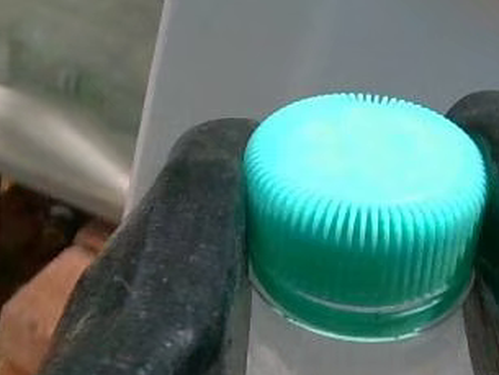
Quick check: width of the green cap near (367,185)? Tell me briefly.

That'd be about 1.0 inches.

